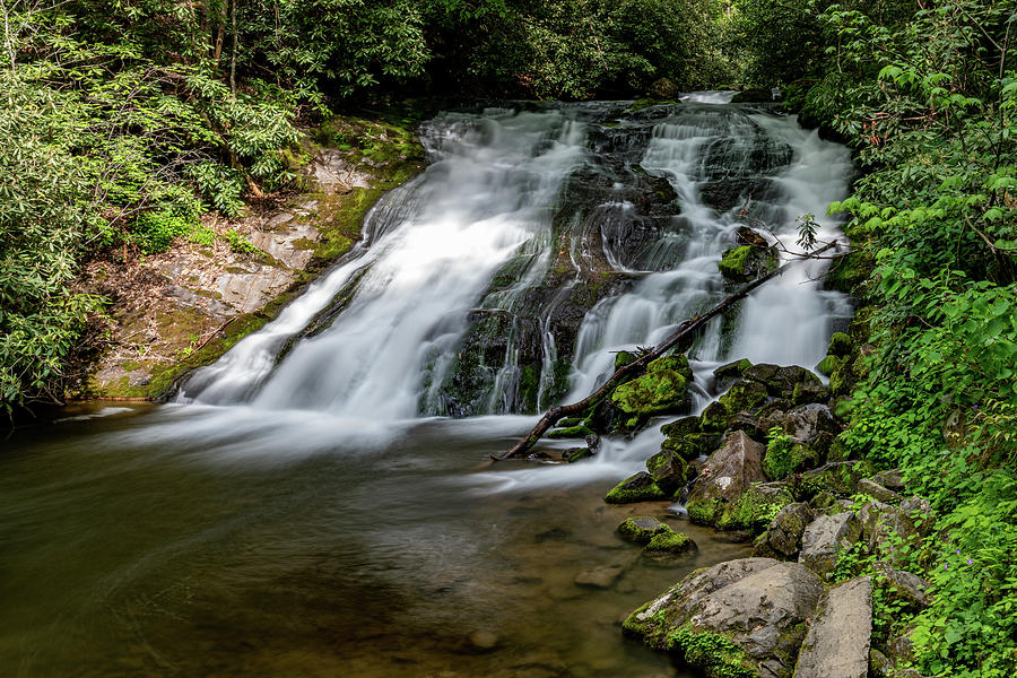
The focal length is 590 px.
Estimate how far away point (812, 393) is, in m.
5.699
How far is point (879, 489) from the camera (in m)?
3.715
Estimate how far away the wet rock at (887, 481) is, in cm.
387.7
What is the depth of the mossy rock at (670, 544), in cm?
416.8
